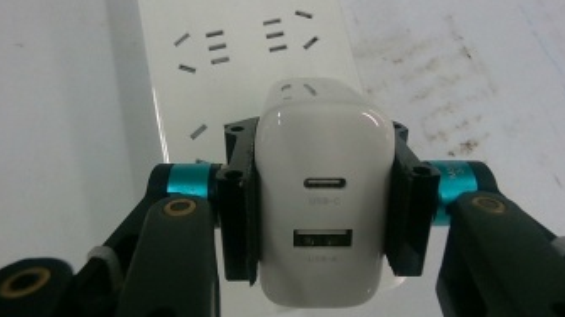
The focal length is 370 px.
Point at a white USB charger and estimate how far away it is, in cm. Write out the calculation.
Location: (324, 198)
Edge pixels: (260, 193), (388, 193)
Apparent span = 388 - 260 = 128 px
Actual span ≈ 3.2 cm
Distance = focal length * actual span / apparent span = 370 * 3.2 / 128 = 9.2 cm
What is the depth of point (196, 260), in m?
0.06
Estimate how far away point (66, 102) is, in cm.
18.4
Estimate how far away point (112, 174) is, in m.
0.18
